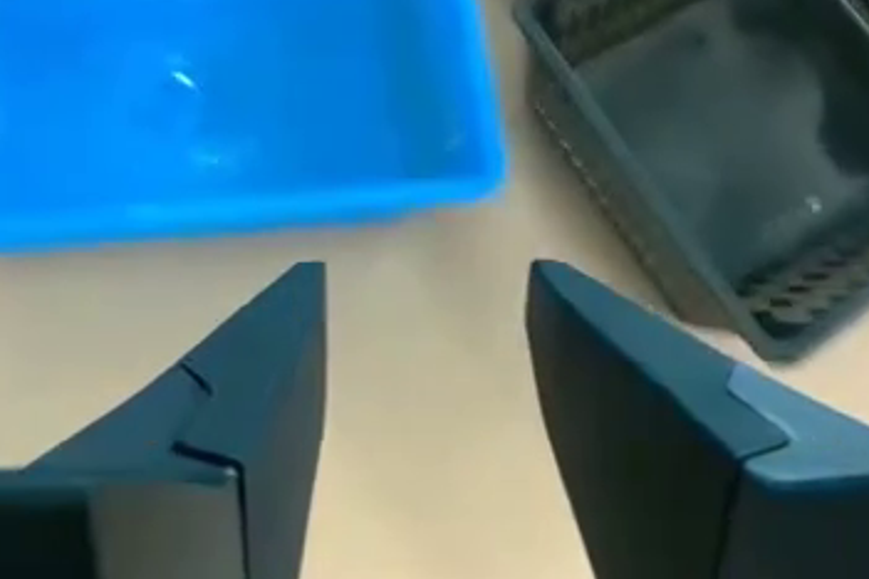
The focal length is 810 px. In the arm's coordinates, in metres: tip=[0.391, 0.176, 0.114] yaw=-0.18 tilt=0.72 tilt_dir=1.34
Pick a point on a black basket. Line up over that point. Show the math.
Black basket: at (830, 60)
Where the gripper would land: (397, 397)
Gap right in the image ~ 0.149 m
Gap up in the image ~ 0.110 m
Image right, in the arm's axes = (cos(yaw), sin(yaw)) = (cos(-0.18), sin(-0.18)) = (0.984, -0.179)
Image up, in the arm's axes = (-sin(yaw), cos(yaw)) = (0.179, 0.984)
Move = gap right * image right + gap up * image up = 0.149 * (0.984, -0.179) + 0.110 * (0.179, 0.984) = (0.166, 0.082) m
New position = tip + move = (0.391, 0.176) + (0.166, 0.082) = (0.557, 0.258) m
Length of the move = sqrt(0.166**2 + 0.082**2) = 0.185 m
Lined up already (within 0.02 m)? 0.185 >= 0.02, so no
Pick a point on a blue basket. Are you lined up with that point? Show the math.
Blue basket: at (164, 45)
Where the gripper would land: (397, 397)
Gap right in the image ~ -0.071 m
Gap up in the image ~ 0.104 m
Image right, in the arm's axes = (cos(yaw), sin(yaw)) = (cos(-0.18), sin(-0.18)) = (0.984, -0.179)
Image up, in the arm's axes = (-sin(yaw), cos(yaw)) = (0.179, 0.984)
Move = gap right * image right + gap up * image up = -0.071 * (0.984, -0.179) + 0.104 * (0.179, 0.984) = (-0.051, 0.115) m
New position = tip + move = (0.391, 0.176) + (-0.051, 0.115) = (0.340, 0.291) m
Length of the move = sqrt((-0.051)**2 + 0.115**2) = 0.126 m
Lined up (within 0.02 m)? 0.126 >= 0.02, so no
